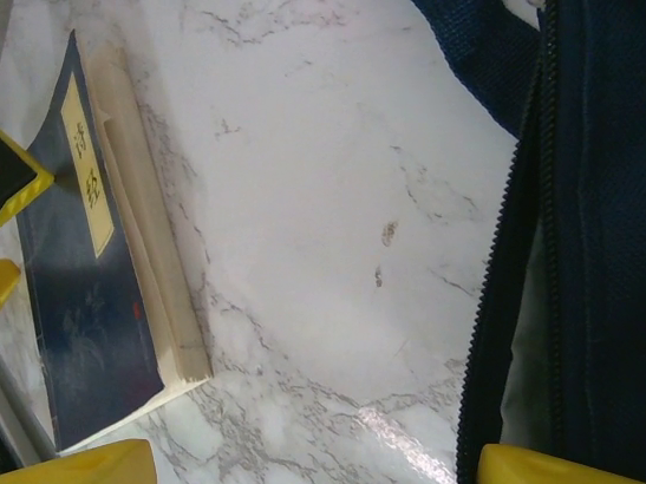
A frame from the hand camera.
Sweeping right in the camera image, does the gripper travel toward or away from the book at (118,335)?
a) toward b) away from
-> b
If a perception system reported the book's side relative to the gripper in the camera view without error, which side would it report, left or right?
a) right b) left
-> b
